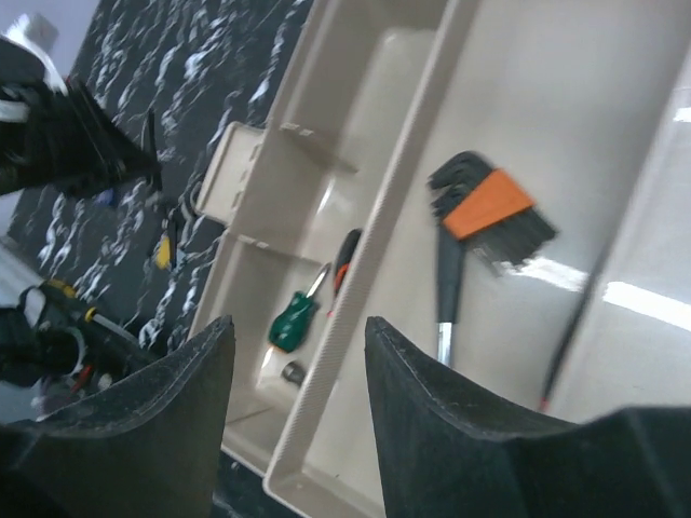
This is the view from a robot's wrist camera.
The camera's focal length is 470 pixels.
depth reading for the spot at pixel <148, 326>: 564 mm.
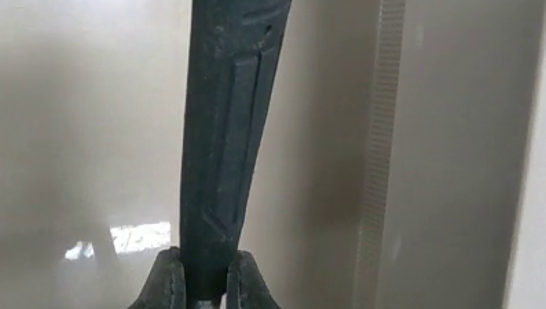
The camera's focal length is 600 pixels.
depth reading for the spot at pixel <505, 67>: 138 mm.
